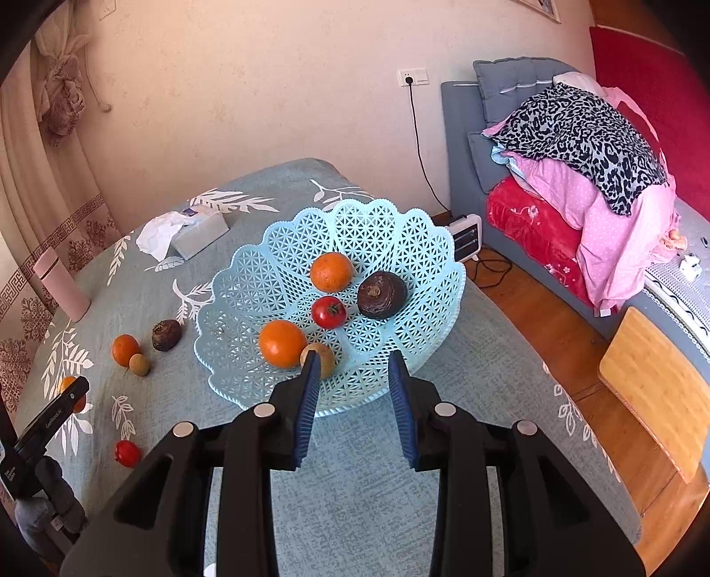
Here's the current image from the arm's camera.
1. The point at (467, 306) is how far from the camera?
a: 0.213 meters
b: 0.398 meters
a
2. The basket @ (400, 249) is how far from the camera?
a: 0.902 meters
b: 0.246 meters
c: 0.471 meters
b
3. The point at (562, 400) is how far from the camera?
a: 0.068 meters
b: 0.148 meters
b
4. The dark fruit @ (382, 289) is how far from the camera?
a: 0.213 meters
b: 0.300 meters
a
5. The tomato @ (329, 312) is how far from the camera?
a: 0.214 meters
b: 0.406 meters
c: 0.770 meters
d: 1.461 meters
a
